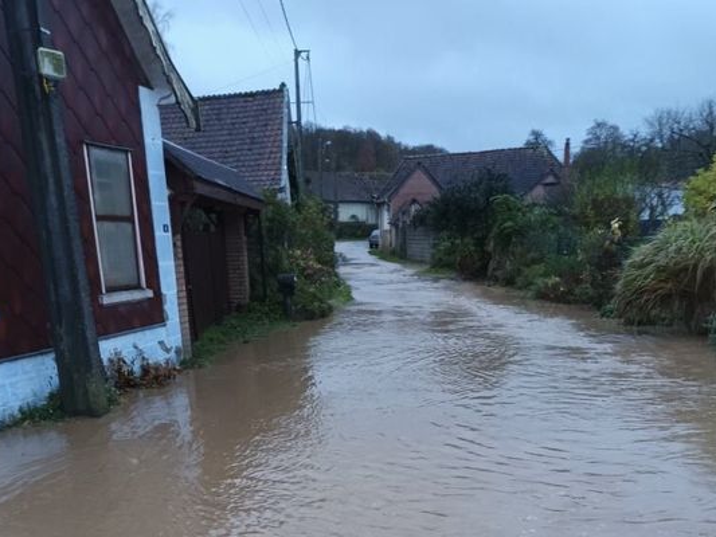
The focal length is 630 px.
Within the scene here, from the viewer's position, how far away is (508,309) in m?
14.4

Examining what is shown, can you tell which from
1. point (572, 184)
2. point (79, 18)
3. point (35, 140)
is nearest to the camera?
point (35, 140)

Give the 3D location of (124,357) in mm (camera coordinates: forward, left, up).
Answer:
(7217, 2688, -1027)

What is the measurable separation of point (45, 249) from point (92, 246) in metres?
1.04

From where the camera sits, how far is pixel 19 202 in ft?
19.6

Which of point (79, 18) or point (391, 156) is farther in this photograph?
point (391, 156)

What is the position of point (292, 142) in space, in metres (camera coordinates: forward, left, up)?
(23.98, 2.51, 4.78)

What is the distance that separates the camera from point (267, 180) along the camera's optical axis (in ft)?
56.3

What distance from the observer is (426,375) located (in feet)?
25.3

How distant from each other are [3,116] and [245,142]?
12.5 m

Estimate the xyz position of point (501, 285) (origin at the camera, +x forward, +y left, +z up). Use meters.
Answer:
(20.10, -4.56, -0.53)

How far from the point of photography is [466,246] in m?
23.4

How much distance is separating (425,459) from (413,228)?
30457 millimetres

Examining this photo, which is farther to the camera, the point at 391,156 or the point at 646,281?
the point at 391,156

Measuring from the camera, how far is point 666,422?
5585 millimetres

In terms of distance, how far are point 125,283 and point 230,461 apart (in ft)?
11.1

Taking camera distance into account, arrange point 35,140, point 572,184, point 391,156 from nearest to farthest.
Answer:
1. point 35,140
2. point 572,184
3. point 391,156

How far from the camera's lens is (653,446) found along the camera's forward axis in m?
4.96

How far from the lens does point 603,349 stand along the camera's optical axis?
30.2 feet

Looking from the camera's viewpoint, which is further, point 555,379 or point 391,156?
point 391,156

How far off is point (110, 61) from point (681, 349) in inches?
331

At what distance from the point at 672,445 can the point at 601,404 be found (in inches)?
48.9

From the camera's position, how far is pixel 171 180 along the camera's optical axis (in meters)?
8.68
